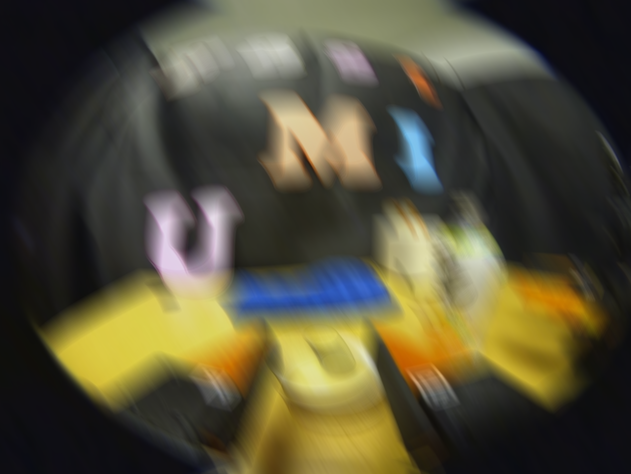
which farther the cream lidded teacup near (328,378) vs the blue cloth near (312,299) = blue cloth
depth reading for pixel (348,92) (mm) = 609
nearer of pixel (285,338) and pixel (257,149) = pixel (285,338)
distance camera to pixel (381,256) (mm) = 623
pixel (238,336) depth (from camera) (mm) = 270
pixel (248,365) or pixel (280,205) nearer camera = pixel (248,365)
